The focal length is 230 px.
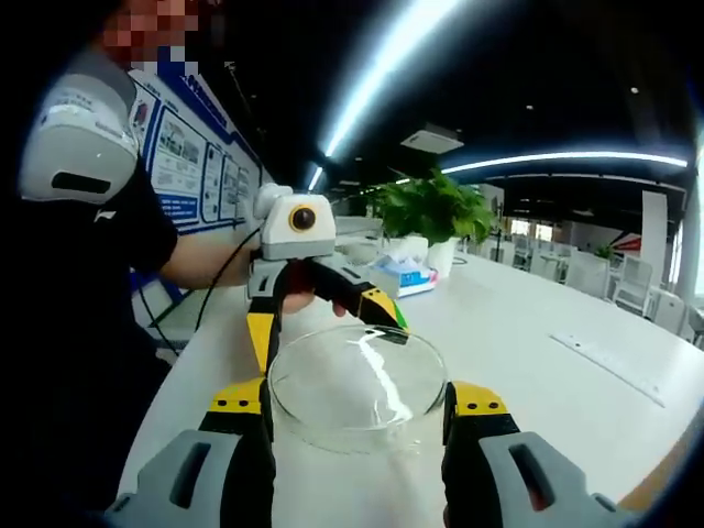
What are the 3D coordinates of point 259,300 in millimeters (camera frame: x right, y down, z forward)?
(-77, 23, 160)

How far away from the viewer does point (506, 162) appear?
3.700 meters

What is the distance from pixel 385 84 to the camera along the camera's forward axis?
2320mm

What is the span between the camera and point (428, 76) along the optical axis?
200.1 centimetres

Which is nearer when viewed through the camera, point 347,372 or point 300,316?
point 347,372

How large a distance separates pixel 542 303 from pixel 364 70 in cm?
301.7

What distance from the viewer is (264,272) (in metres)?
0.199

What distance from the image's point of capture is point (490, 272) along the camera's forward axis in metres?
0.829

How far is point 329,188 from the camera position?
591.1 centimetres

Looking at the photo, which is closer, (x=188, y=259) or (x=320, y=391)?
(x=320, y=391)

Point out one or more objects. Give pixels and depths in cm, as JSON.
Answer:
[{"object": "tissue box", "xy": [402, 281], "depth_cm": 46.8}, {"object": "potted plant", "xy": [431, 209], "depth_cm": 57.3}]

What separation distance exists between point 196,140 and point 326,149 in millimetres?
3517

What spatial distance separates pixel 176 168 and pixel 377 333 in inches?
99.46

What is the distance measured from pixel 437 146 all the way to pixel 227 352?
4.742 meters

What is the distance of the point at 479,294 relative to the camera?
1.778 ft

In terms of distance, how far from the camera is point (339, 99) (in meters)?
2.817

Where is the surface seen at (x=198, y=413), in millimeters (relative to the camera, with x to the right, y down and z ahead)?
(-145, 125, 138)

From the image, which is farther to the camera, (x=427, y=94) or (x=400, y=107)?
(x=400, y=107)
